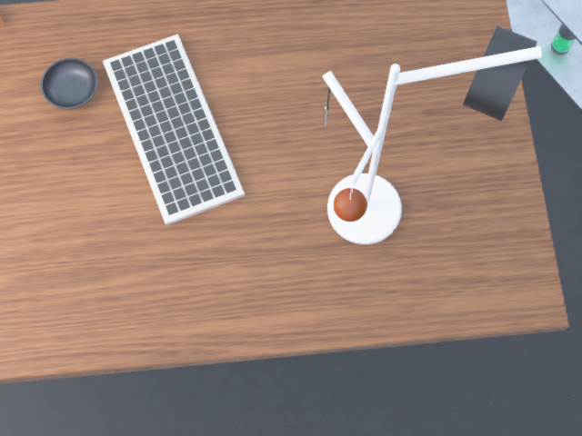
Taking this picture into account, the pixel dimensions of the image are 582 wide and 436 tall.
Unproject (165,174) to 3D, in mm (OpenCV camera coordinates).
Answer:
(-194, -67, 1482)

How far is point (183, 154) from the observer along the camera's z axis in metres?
1.493

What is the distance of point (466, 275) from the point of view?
144.4cm

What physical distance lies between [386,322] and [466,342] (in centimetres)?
93.2

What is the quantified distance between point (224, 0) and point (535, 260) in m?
0.663

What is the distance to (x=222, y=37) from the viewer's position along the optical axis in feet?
5.170

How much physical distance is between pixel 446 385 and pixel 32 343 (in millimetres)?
1157

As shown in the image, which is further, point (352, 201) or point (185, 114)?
point (185, 114)

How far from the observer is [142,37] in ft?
5.169

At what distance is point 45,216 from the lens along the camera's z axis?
1.475m

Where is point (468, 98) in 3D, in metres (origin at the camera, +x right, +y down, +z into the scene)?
(0.201, -0.135, 1.077)

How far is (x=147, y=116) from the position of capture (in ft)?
4.957

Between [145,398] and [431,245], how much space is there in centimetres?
104.5

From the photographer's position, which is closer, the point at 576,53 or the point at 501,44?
the point at 501,44

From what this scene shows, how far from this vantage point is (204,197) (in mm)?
1467

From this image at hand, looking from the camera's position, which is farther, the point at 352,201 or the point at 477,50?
the point at 477,50

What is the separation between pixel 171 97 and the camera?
152.2 centimetres
